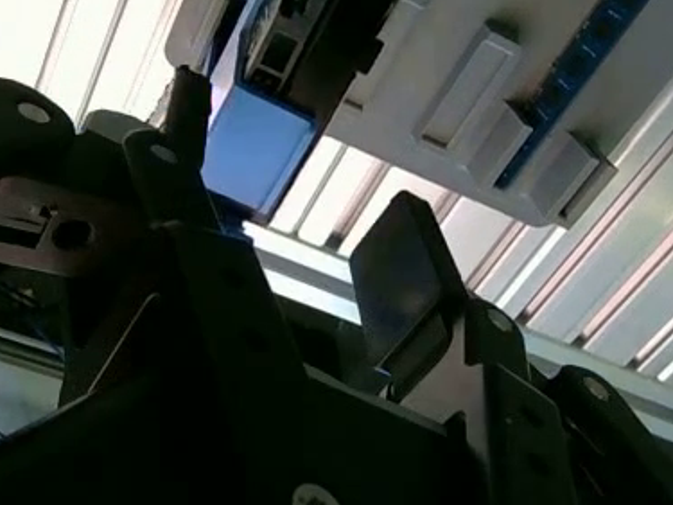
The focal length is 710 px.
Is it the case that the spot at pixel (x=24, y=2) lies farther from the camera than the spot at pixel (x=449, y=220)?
No

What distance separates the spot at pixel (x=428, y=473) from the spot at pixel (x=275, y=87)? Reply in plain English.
Between the spot at pixel (x=428, y=473) and the spot at pixel (x=275, y=87), the distance is 0.098 metres.

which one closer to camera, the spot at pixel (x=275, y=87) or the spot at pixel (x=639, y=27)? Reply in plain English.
Weighing the spot at pixel (x=275, y=87) against the spot at pixel (x=639, y=27) for camera distance, the nearer is the spot at pixel (x=275, y=87).

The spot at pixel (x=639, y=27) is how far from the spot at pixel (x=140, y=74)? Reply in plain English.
As the crow flies, the spot at pixel (x=140, y=74) to the spot at pixel (x=639, y=27) is 0.214 metres.

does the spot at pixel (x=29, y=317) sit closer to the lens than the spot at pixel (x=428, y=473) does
No

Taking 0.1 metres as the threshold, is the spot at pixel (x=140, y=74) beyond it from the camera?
Yes

